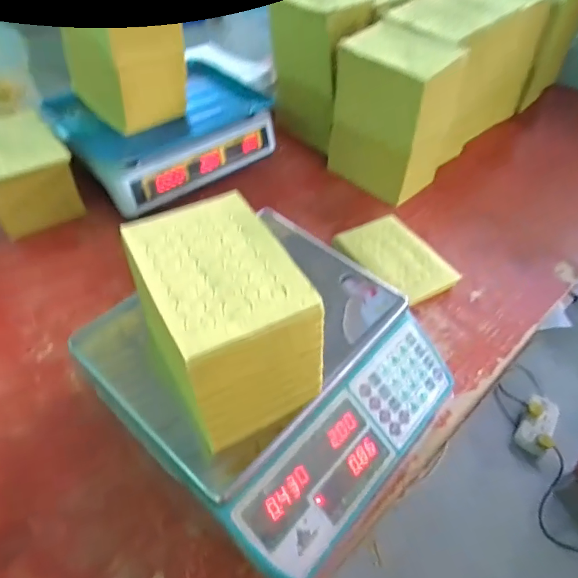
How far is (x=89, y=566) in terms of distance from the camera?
1.364 feet

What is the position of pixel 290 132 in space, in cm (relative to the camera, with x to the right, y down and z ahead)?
(0.3, -32.9, 94.0)

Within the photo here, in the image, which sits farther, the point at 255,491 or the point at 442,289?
the point at 442,289

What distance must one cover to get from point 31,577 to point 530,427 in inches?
57.84

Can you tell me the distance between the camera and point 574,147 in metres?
0.954

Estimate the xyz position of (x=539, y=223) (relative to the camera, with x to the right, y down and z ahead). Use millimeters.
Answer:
(449, -118, 803)

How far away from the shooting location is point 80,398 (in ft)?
1.717

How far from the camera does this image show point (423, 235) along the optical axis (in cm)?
73.3

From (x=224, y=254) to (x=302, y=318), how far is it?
9.3 centimetres

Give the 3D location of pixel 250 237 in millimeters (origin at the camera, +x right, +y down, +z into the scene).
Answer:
(-35, -47, 406)

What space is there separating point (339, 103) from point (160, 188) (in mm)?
326

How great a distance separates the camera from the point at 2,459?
0.470 meters

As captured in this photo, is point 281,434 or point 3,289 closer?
point 281,434

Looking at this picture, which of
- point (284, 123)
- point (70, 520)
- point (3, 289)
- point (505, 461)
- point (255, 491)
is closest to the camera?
point (255, 491)

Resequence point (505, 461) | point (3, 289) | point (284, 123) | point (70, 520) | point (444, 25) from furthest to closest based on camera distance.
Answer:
point (505, 461), point (284, 123), point (444, 25), point (3, 289), point (70, 520)

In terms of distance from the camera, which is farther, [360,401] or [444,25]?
[444,25]

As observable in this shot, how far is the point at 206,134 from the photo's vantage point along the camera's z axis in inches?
29.46

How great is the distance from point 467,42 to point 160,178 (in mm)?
514

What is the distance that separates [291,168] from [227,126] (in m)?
0.140

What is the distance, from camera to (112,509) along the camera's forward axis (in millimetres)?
450

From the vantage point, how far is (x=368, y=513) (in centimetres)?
44.7

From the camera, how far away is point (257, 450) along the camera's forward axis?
0.396 m

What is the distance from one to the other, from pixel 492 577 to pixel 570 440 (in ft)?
1.676
